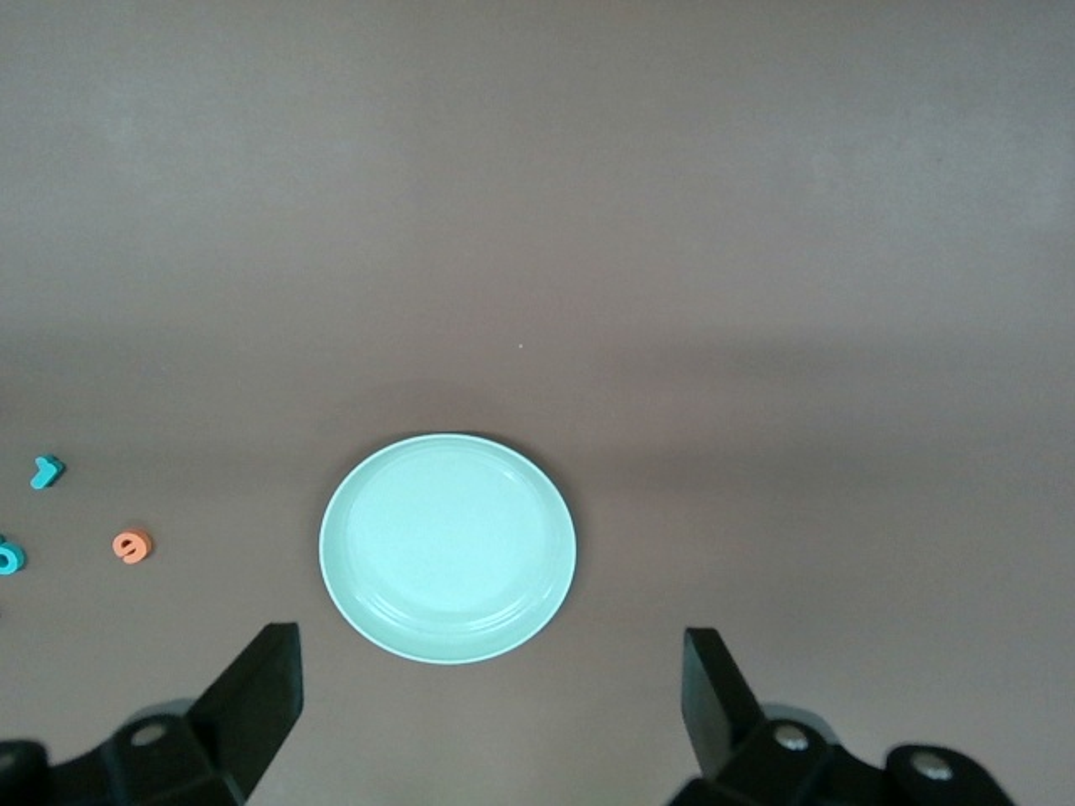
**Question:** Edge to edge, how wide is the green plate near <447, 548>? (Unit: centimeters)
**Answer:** 20

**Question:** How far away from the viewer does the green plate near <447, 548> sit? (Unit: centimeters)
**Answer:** 52

